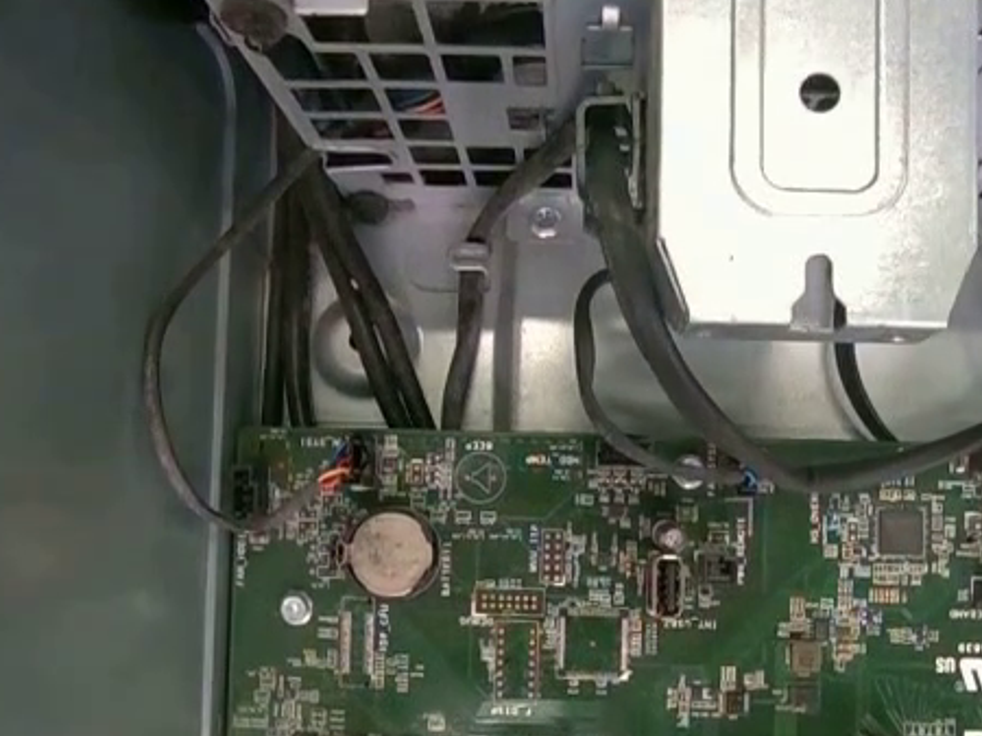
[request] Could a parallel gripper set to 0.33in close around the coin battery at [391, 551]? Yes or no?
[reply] No
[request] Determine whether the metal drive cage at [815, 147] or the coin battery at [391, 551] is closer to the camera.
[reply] The metal drive cage, it seems.
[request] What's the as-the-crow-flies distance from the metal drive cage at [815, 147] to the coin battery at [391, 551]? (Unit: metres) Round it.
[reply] Estimated: 0.13m.
